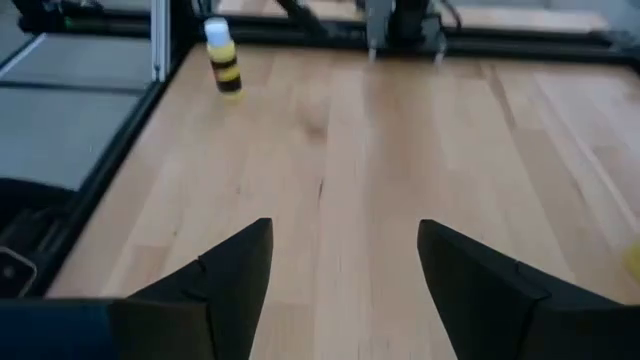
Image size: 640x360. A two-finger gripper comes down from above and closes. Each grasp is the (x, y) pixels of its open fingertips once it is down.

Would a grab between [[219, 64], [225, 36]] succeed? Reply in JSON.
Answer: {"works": true}

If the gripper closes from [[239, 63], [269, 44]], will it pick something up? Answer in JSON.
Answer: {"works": false, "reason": "misses"}

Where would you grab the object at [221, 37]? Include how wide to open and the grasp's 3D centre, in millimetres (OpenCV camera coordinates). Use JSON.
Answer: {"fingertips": [[206, 59], [236, 40]], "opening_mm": 53, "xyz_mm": [-119, -158, 399]}

